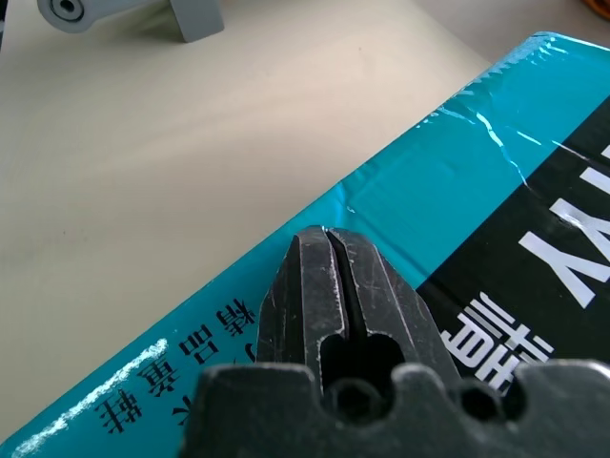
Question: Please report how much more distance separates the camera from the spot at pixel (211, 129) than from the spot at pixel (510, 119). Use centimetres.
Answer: 8.4

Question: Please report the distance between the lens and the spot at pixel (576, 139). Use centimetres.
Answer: 12.6

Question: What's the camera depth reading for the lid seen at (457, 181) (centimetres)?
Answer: 12.1

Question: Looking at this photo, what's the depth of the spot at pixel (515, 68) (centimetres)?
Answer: 14.3

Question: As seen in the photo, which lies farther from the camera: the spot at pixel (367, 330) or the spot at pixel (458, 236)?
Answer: spot at pixel (458, 236)

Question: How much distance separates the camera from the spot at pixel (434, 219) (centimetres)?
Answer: 11.5

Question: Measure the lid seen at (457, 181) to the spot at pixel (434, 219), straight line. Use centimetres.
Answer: 1.6

